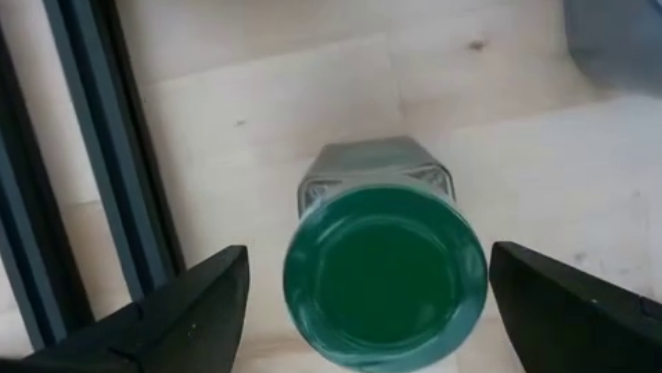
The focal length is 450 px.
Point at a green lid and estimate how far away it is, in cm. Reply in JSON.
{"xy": [384, 278], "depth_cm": 8.9}
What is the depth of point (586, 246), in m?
0.192
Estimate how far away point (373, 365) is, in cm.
9.3
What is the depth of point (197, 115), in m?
0.194
